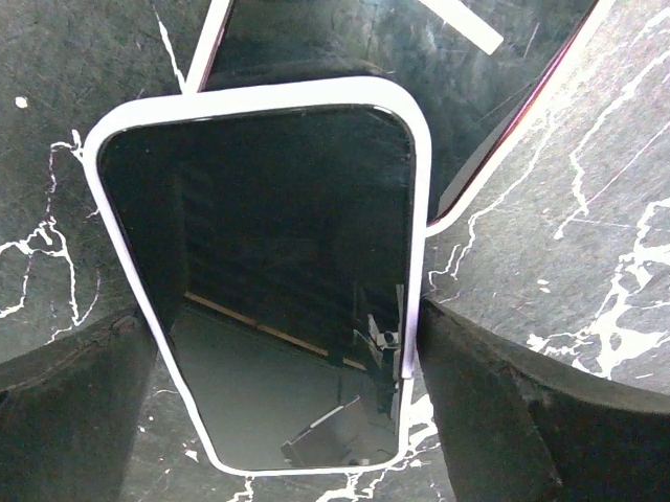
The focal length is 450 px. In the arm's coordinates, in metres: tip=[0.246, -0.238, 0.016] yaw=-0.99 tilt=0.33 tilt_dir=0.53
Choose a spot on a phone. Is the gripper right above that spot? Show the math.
Phone: pixel (259, 183)
Spot straight below the gripper: (285, 309)
Error right in the picture ~ -0.006 m
Error up in the picture ~ 0.052 m
Picture right, in the arm's axes = (cos(yaw), sin(yaw)) = (cos(-0.99), sin(-0.99)) = (0.549, -0.836)
Picture up, in the arm's axes = (-sin(yaw), cos(yaw)) = (0.836, 0.549)
Move = error right * picture right + error up * picture up = -0.006 * (0.549, -0.836) + 0.052 * (0.836, 0.549) = (0.040, 0.034) m
Target = tip + move = (0.246, -0.238) + (0.040, 0.034) = (0.286, -0.204) m
Distance to move = sqrt(0.040**2 + 0.034**2) = 0.052 m
Lined up (within 0.02 m)? 0.052 >= 0.02, so no
